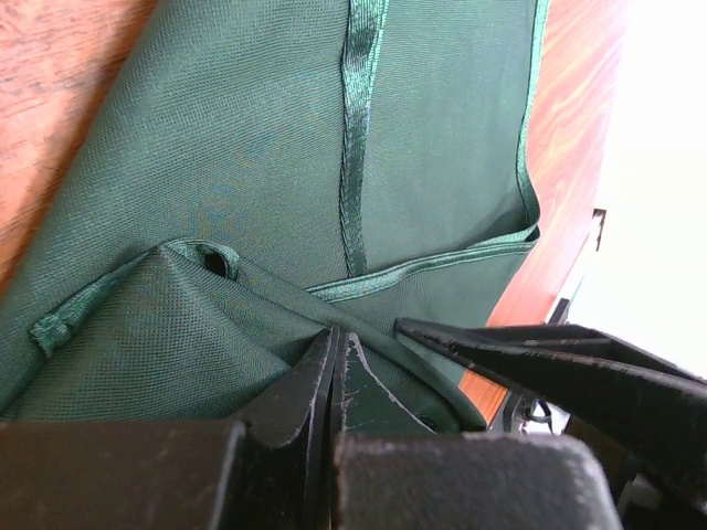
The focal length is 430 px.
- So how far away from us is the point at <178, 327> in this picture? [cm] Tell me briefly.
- It's roughly 9.3 cm from the lens.
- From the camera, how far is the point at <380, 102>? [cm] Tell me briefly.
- The depth is 14.9 cm.
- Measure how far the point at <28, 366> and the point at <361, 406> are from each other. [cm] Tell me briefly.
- Around 6.3 cm, point to point.
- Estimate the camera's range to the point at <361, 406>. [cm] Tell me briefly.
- That's 8.1 cm.
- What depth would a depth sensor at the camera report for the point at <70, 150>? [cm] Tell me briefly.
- About 7.7 cm.
